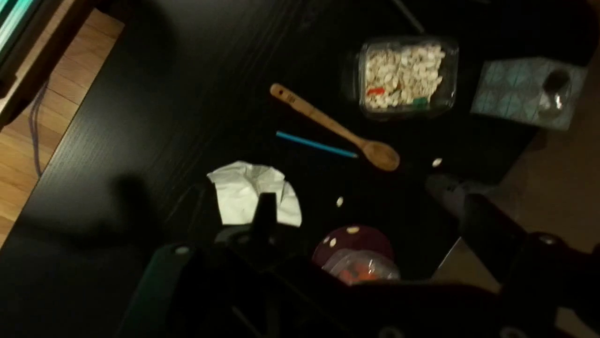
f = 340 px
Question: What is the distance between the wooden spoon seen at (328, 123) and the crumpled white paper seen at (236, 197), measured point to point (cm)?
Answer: As the crow flies, the wooden spoon seen at (328, 123) to the crumpled white paper seen at (236, 197) is 23 centimeters.

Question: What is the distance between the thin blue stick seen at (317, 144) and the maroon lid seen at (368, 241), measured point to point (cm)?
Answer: As the crow flies, the thin blue stick seen at (317, 144) to the maroon lid seen at (368, 241) is 24 centimeters.

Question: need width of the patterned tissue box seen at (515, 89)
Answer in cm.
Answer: Width-wise, the patterned tissue box seen at (515, 89) comes in at 11 centimeters.

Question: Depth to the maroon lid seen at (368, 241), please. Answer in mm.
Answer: The z-distance from the camera to the maroon lid seen at (368, 241) is 730 millimeters.

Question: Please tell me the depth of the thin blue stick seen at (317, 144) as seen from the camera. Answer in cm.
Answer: The depth of the thin blue stick seen at (317, 144) is 67 centimeters.

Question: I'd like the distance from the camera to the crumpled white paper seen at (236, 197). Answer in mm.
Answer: The crumpled white paper seen at (236, 197) lies at roughly 661 millimeters from the camera.

